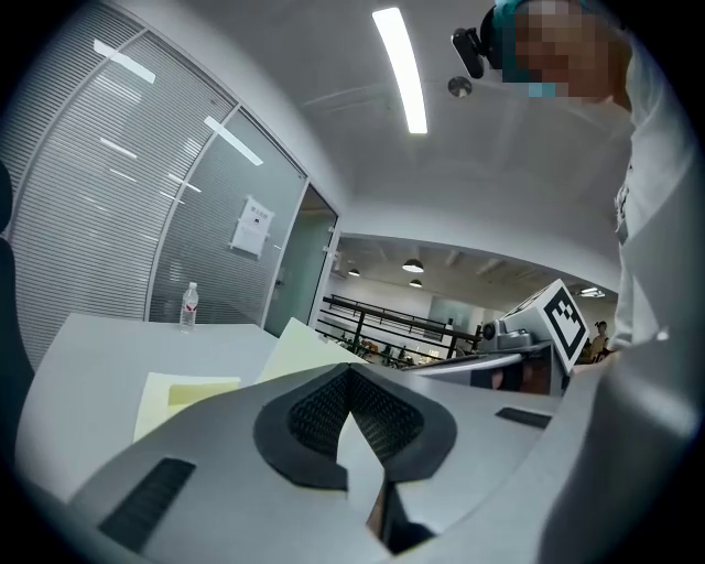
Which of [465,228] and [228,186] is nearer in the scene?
[228,186]

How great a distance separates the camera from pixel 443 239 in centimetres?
212.3

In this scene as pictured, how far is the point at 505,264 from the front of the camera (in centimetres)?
392.6

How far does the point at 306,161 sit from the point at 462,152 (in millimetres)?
2325

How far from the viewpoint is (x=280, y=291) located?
2382 mm

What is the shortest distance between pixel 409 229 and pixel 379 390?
2535mm

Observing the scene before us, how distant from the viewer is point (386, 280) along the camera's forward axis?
17.454 ft

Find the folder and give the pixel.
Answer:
(182, 391)

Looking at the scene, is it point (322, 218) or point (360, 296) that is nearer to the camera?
point (322, 218)

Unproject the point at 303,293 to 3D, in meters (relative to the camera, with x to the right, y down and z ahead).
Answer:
(-0.732, 0.180, 2.469)

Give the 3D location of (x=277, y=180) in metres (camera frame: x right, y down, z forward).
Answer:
(-0.751, -1.026, 1.445)

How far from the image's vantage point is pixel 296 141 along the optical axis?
1505mm

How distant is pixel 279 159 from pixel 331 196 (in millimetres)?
995

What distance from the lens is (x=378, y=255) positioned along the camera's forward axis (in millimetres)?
5508

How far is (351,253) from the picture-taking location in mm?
5729

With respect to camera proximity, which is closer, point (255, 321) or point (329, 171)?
point (255, 321)

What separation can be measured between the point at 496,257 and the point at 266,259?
290.1cm

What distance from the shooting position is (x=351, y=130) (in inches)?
78.77
